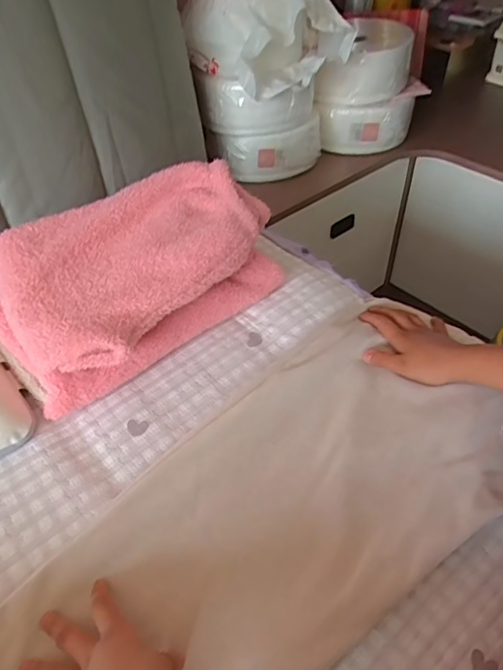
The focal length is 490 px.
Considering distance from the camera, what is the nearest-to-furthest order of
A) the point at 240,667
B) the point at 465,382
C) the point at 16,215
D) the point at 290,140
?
the point at 240,667
the point at 465,382
the point at 16,215
the point at 290,140

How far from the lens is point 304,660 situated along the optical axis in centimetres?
39.1

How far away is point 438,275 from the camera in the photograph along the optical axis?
1399 mm

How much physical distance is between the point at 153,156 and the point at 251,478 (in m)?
0.60

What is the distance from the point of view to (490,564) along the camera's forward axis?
0.46 meters

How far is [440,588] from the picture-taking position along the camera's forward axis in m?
0.45

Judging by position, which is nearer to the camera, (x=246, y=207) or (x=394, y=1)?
(x=246, y=207)

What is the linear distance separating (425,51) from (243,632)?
162.4cm

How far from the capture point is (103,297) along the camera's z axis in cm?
56.5

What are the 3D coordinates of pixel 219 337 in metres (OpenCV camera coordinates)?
(-0.043, 0.005, 0.663)

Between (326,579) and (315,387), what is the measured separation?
0.21 metres

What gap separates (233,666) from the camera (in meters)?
0.39

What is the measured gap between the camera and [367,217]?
1.32m

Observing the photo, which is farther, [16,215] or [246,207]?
[16,215]

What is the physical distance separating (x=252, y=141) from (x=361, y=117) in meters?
0.26

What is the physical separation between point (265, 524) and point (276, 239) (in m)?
0.50

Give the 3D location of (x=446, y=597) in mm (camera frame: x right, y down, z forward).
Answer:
(181, 245, 447)

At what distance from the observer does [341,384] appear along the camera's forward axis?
58.0cm

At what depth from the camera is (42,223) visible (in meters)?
0.63

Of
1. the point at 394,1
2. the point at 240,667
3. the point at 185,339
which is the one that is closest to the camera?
the point at 240,667

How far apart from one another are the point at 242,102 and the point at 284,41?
0.415 ft

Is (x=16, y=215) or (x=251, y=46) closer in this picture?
(x=16, y=215)

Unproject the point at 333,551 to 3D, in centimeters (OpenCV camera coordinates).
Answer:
(7.7, 20.4, 45.2)
